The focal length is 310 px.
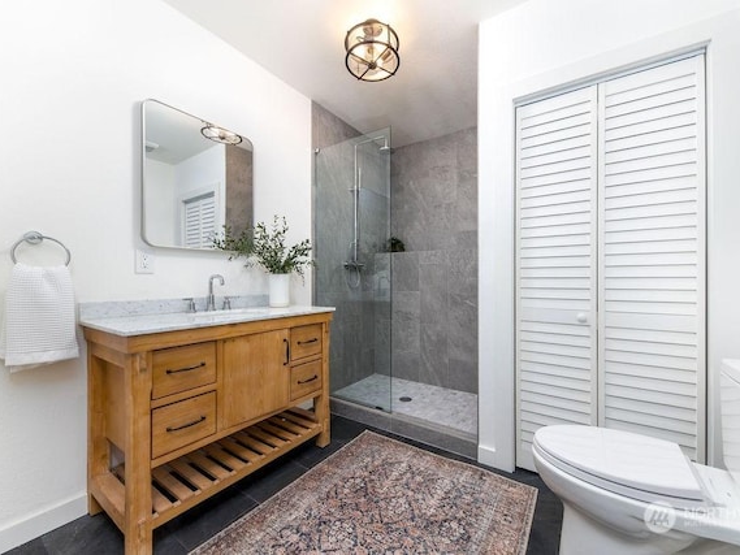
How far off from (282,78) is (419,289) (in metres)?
1.99

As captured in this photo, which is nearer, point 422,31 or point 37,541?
point 37,541

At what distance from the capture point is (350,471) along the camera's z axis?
166 centimetres

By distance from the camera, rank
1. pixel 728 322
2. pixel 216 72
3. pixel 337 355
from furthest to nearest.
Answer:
1. pixel 337 355
2. pixel 216 72
3. pixel 728 322

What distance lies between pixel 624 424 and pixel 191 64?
9.47 feet

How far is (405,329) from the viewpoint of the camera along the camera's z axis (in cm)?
303

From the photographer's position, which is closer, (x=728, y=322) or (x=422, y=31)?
(x=728, y=322)

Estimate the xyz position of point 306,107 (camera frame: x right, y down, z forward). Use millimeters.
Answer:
(-494, -1348, 2523)

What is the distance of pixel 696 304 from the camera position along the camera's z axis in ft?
3.97

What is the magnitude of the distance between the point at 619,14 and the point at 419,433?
2390 mm

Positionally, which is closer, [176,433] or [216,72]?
[176,433]

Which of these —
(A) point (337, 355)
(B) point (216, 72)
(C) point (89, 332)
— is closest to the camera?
(C) point (89, 332)

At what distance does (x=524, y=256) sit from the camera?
1629mm

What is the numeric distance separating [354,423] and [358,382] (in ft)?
1.43

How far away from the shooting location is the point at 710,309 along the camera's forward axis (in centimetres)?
116

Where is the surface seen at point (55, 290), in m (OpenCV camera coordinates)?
(-1.19, 0.05, 1.27)

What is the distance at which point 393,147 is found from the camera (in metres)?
3.32

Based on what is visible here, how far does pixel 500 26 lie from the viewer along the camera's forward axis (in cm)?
167

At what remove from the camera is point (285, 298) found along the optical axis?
2135mm

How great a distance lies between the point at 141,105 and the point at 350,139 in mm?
1490

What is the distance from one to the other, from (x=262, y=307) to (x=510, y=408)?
1622 mm

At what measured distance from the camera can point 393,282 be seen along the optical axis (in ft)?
10.1

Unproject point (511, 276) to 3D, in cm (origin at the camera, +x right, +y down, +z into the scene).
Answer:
(76, -1, 162)
